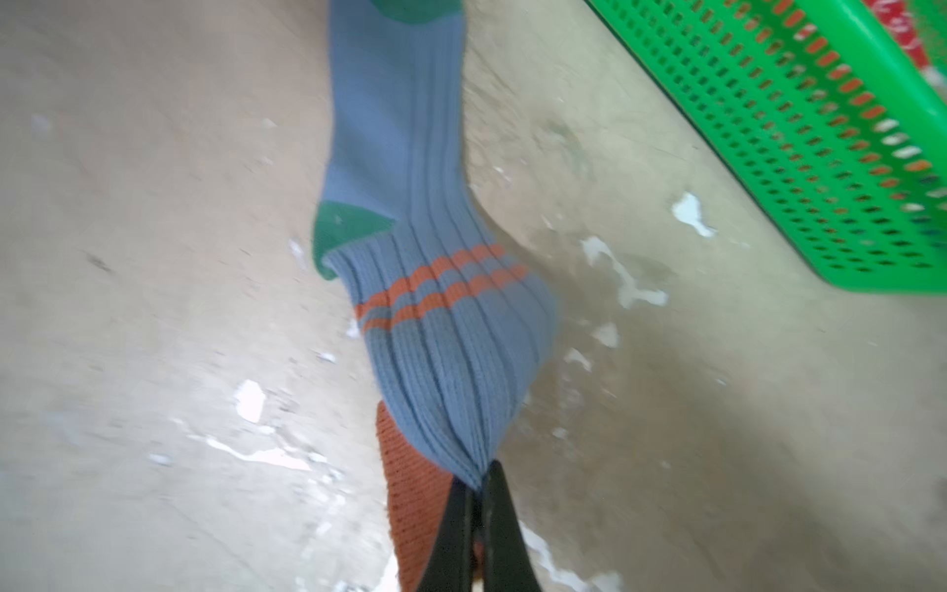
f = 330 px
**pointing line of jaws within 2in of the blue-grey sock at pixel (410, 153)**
No.

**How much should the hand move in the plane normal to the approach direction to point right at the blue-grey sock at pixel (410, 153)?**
1.4in to the left; 2.8in up.

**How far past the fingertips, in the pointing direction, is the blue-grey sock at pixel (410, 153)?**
Approximately 5.3in.

